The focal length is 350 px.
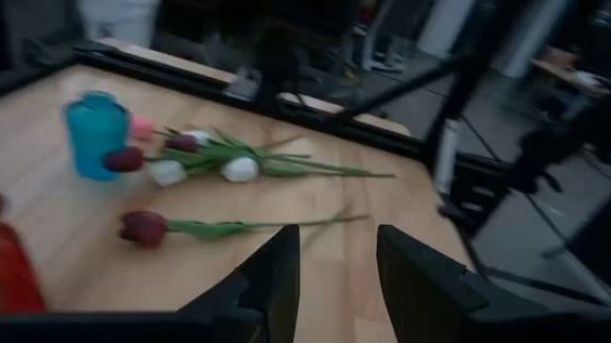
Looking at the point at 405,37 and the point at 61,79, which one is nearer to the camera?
the point at 61,79

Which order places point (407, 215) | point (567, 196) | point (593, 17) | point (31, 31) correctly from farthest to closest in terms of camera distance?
1. point (593, 17)
2. point (567, 196)
3. point (31, 31)
4. point (407, 215)

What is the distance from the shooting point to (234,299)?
61 mm

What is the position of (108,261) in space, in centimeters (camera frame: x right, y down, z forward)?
(-19.8, 9.1, 35.0)

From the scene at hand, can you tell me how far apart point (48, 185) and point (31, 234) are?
79mm

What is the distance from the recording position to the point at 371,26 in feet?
9.483

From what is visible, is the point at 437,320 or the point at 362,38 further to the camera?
the point at 362,38

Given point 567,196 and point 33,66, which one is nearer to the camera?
point 33,66

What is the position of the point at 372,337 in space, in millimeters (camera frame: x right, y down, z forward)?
(70, 175, 363)

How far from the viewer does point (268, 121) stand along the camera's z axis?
2.337ft

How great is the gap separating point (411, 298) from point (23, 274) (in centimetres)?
31.4

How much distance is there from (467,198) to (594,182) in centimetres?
404.2

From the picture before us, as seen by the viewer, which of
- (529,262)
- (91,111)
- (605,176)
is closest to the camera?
(91,111)

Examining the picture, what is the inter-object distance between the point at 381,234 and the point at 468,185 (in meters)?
0.768

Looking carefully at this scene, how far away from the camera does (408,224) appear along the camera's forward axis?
55.5cm

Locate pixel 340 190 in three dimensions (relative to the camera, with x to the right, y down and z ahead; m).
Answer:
(0.058, 0.033, 0.579)

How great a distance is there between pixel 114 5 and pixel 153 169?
2248 mm

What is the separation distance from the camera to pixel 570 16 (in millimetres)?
4807

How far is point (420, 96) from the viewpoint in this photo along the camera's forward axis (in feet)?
13.607

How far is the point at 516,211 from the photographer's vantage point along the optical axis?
8.675ft

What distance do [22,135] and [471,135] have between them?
154.33 inches

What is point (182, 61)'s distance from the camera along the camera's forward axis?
0.844m

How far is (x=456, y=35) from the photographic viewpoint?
5209 millimetres
